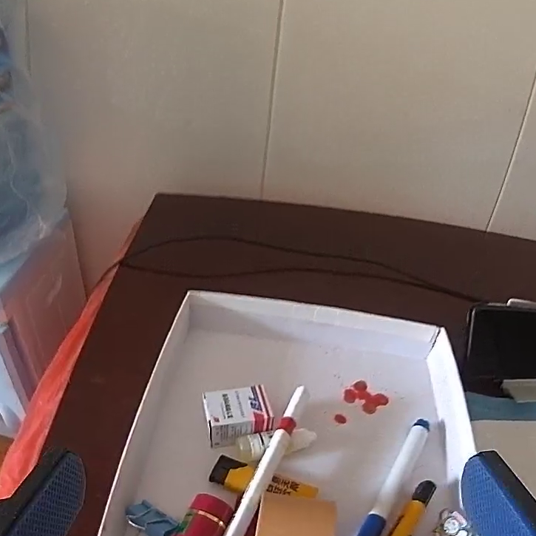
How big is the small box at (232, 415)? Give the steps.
True size ≈ 4.8 cm
Opposite edges: (206, 420), (271, 410)
Apparent size = √((271 - 206)² + (420 - 410)²) = 66 px
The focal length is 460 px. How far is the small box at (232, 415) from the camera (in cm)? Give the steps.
Depth = focal length · true size / apparent size = 460 · 4.8 / 66 = 33.5 cm
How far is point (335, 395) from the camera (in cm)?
39.6
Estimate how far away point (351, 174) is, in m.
0.667
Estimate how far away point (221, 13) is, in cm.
51.0
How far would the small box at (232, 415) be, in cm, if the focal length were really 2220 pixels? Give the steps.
Depth = focal length · true size / apparent size = 2220 · 4.8 / 66 = 161.5 cm
